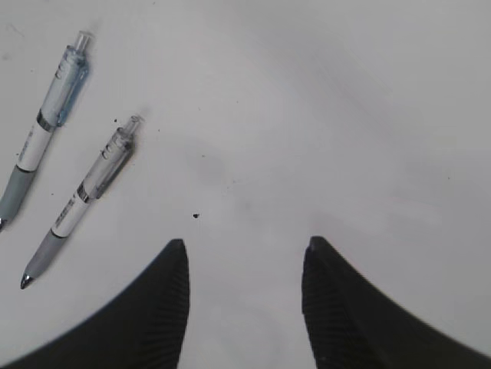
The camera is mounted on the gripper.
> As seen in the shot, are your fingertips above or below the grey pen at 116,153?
The fingertips appear below the grey pen at 116,153 in the shot.
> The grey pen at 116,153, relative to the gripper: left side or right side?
Aligning the TCP with the grey pen at 116,153 requires a shift to the left.
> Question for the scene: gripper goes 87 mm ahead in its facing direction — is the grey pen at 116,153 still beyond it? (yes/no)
yes
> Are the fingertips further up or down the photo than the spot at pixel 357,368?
The fingertips are further up in the photo.
